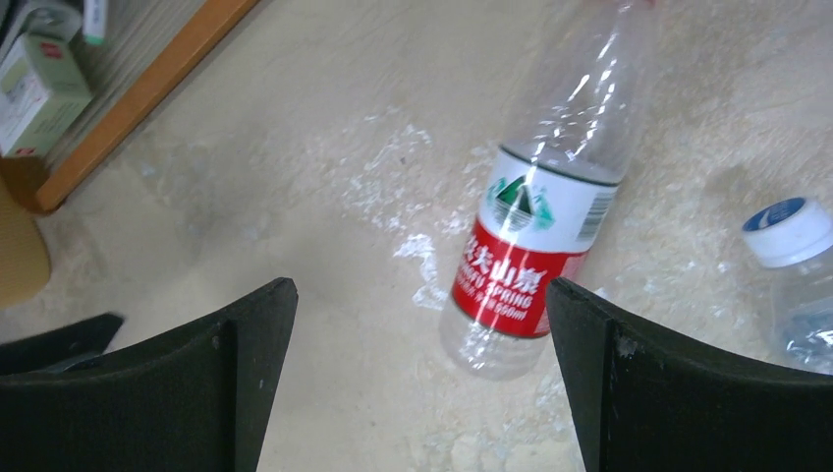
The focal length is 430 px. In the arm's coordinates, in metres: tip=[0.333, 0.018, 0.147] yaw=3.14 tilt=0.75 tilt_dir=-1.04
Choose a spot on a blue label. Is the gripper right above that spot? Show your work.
Blue label: at (785, 208)
Spot straight below the gripper: (485, 237)
Offset right in the picture ≈ 0.126 m
Offset up in the picture ≈ 0.019 m
Picture right, in the arm's axes = (cos(yaw), sin(yaw)) = (cos(3.14), sin(3.14)) = (-1.000, 0.002)
Picture up, in the arm's axes = (-sin(yaw), cos(yaw)) = (-0.002, -1.000)
Move = offset right × picture right + offset up × picture up = 0.126 × (-1.000, 0.002) + 0.019 × (-0.002, -1.000) = (-0.126, -0.019) m
Target = tip + move = (0.333, 0.018) + (-0.126, -0.019) = (0.207, -0.001) m
Length of the move = √((-0.126)² + (-0.019)²) = 0.127 m
Lined up (within 0.02 m)? 0.127 ≥ 0.02, so no
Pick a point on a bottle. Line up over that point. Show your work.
Bottle: at (484, 334)
Spot straight below the gripper: (485, 237)
Offset right in the picture ≈ 0.002 m
Offset up in the picture ≈ -0.054 m
Picture right, in the arm's axes = (cos(yaw), sin(yaw)) = (cos(3.14), sin(3.14)) = (-1.000, 0.002)
Picture up, in the arm's axes = (-sin(yaw), cos(yaw)) = (-0.002, -1.000)
Move = offset right × picture right + offset up × picture up = 0.002 × (-1.000, 0.002) + (-0.054) × (-0.002, -1.000) = (-0.002, 0.054) m
Target = tip + move = (0.333, 0.018) + (-0.002, 0.054) = (0.331, 0.072) m
Length of the move = √((-0.002)² + 0.054²) = 0.054 m
Lined up before the move (within 0.02 m)? 0.054 ≥ 0.02, so no
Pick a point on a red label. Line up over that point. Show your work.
Red label: at (507, 272)
Spot straight below the gripper: (485, 237)
Offset right in the picture ≈ 0.013 m
Offset up in the picture ≈ -0.017 m
Picture right, in the arm's axes = (cos(yaw), sin(yaw)) = (cos(3.14), sin(3.14)) = (-1.000, 0.002)
Picture up, in the arm's axes = (-sin(yaw), cos(yaw)) = (-0.002, -1.000)
Move = offset right × picture right + offset up × picture up = 0.013 × (-1.000, 0.002) + (-0.017) × (-0.002, -1.000) = (-0.013, 0.017) m
Target = tip + move = (0.333, 0.018) + (-0.013, 0.017) = (0.320, 0.035) m
Length of the move = √((-0.013)² + 0.017²) = 0.021 m
Lined up before the move (within 0.02 m)? 0.021 ≥ 0.02, so no
